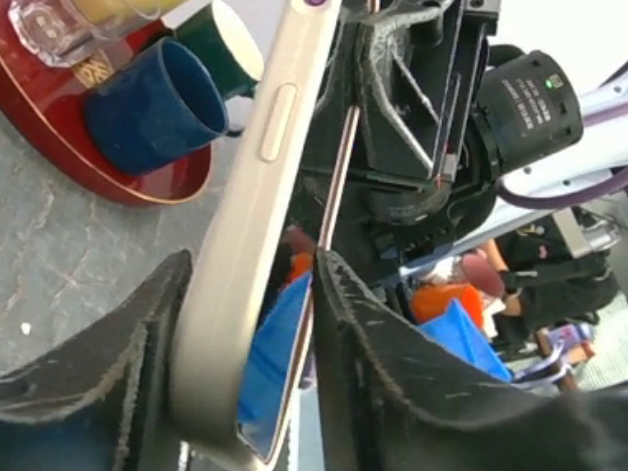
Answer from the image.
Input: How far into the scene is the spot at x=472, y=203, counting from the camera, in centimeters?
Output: Roughly 40.0 cm
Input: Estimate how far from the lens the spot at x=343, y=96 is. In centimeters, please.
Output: Roughly 20.3 cm
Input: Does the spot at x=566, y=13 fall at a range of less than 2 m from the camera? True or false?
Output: True
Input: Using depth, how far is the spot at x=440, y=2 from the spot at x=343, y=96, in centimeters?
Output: Roughly 7.5 cm
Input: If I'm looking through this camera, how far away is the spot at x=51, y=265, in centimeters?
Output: Roughly 40.0 cm
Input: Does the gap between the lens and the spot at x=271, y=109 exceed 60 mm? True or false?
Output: True
